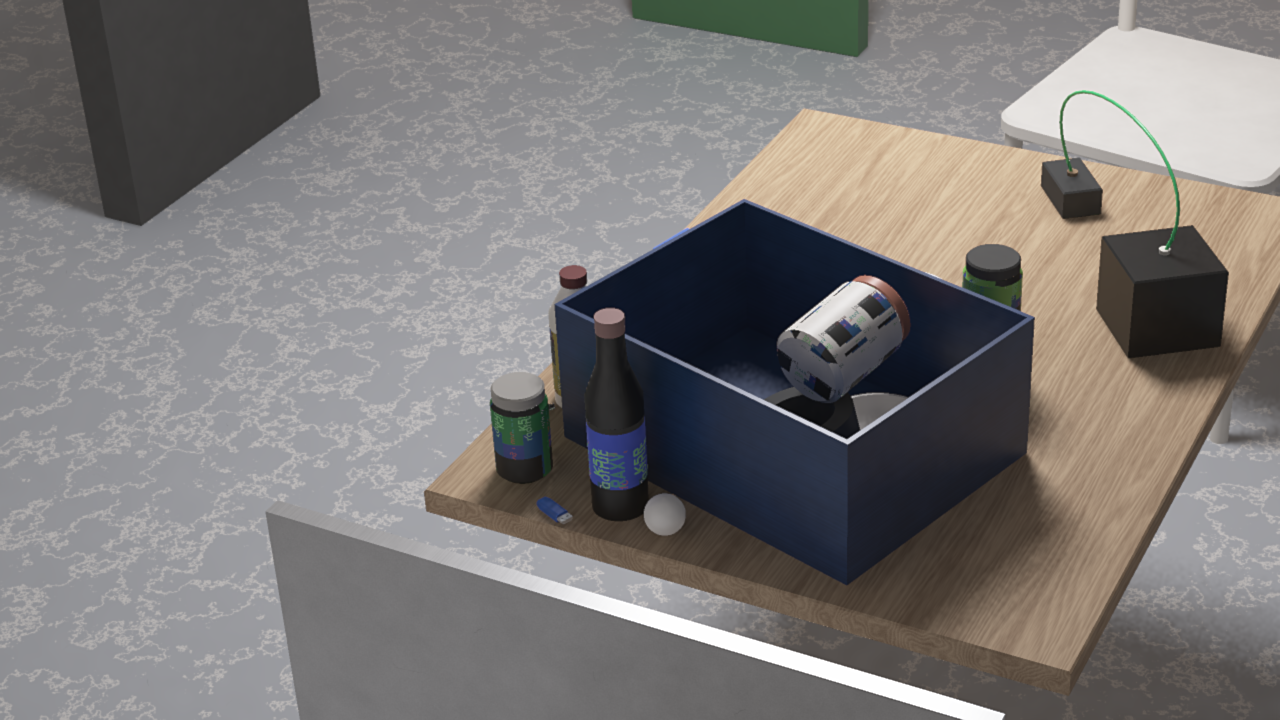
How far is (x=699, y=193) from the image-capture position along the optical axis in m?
4.274

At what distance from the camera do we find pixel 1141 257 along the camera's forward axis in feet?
8.350

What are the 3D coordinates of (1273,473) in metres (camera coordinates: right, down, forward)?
(0.964, 0.173, 3.440)

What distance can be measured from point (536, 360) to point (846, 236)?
42.75 inches

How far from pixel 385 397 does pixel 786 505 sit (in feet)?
5.208

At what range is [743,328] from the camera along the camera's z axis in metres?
2.639

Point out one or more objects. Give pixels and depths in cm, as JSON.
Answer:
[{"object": "ball", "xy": [664, 514], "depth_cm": 228.9}, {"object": "bottle", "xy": [615, 425], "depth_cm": 227.5}]

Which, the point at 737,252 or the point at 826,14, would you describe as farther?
the point at 826,14

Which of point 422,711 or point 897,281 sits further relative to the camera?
point 897,281

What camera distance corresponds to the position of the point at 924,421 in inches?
87.84

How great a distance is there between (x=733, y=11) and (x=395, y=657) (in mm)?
2882

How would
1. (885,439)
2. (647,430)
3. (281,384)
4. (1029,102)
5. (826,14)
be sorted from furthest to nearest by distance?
(826,14), (281,384), (1029,102), (647,430), (885,439)

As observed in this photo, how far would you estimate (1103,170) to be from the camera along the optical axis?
293.5cm

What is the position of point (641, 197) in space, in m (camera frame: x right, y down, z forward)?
(0.003, -0.307, 4.271)

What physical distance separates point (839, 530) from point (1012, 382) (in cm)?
27.0

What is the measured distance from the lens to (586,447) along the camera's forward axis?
2.453 m

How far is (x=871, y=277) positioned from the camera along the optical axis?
2.365m

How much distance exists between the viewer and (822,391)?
2.327m
